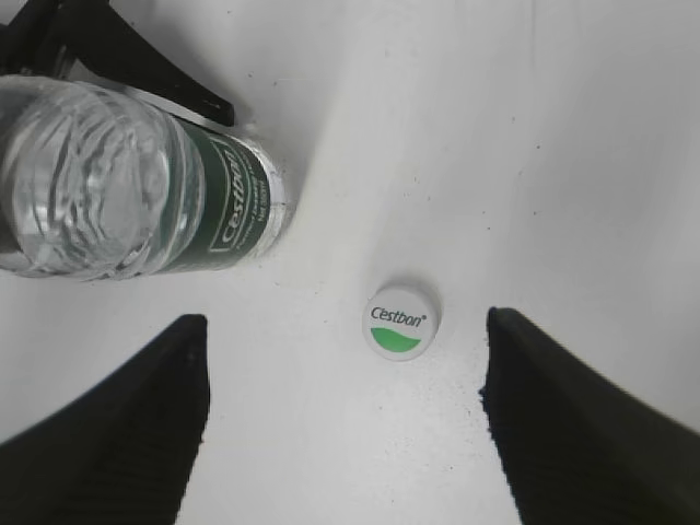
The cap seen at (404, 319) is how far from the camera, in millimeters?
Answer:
227 mm
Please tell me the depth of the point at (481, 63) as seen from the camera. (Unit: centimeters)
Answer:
22.7 cm
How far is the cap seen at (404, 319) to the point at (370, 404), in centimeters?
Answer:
4.6 cm
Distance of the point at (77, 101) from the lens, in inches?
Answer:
5.6 in
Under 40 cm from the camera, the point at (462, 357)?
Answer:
yes
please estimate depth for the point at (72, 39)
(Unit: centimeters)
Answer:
20.1 cm
